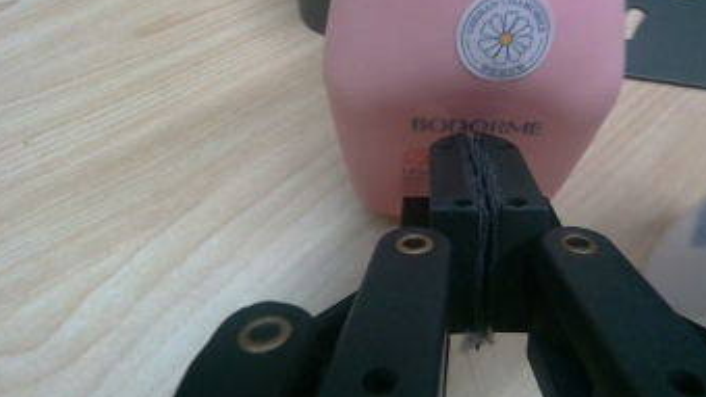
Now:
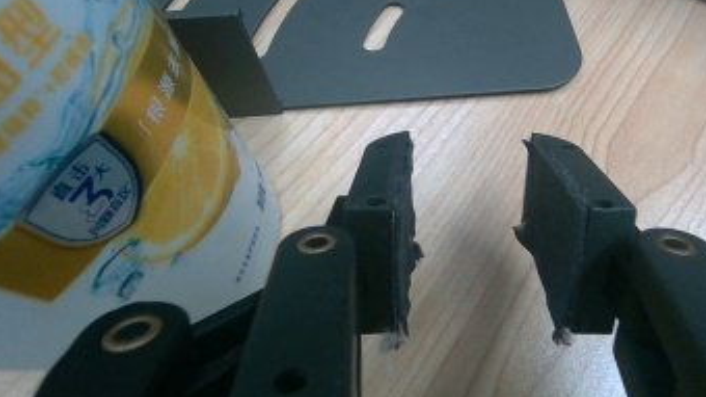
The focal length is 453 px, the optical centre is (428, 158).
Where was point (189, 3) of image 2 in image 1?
out of view
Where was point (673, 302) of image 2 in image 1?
on the gripper
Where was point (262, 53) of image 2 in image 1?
hidden
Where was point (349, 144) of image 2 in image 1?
hidden
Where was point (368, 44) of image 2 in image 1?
hidden
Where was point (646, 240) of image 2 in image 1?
on the gripper
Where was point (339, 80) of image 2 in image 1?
hidden
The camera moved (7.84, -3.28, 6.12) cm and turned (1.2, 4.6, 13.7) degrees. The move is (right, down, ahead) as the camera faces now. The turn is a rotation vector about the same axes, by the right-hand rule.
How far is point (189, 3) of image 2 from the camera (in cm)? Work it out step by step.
Match in image 1: out of view, so can't triangulate
Depth by eye ≈ 17.4 cm
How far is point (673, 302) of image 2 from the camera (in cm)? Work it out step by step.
Match in image 1: it moves with the camera, so can't triangulate
Depth by eye ≈ 5.6 cm
